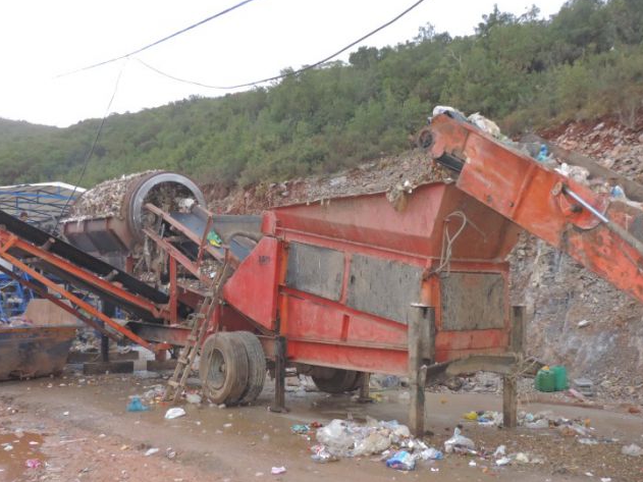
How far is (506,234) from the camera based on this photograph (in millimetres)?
5988

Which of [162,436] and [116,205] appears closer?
[162,436]

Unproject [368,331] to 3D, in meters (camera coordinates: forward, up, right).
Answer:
(5.97, -0.85, 0.44)

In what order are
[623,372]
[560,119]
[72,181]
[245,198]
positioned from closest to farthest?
[623,372] < [560,119] < [245,198] < [72,181]

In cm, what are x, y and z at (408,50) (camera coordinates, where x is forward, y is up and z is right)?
(2210, 657, 299)

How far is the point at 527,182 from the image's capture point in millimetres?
4533

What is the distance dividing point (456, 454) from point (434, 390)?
3.61 metres

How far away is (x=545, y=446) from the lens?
540 centimetres

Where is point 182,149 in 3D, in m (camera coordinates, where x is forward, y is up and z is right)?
(26.71, 3.83, -5.79)

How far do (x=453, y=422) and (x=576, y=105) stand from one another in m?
8.47

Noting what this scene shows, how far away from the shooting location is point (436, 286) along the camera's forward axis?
5.47 m

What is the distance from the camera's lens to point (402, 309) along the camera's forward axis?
18.5ft

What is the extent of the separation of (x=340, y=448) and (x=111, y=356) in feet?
23.8

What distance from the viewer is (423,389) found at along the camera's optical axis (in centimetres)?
529

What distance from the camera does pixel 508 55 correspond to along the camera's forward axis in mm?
16966

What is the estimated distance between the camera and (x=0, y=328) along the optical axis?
8.76 metres

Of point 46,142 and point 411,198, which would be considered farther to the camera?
point 46,142

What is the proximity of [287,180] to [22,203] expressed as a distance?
6.80 metres

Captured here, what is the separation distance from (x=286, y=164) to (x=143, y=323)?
992cm

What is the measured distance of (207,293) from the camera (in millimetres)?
8005

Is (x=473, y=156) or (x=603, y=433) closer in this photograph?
(x=473, y=156)

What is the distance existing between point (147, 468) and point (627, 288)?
3650mm

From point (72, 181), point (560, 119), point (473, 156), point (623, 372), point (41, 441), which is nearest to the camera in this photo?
point (473, 156)
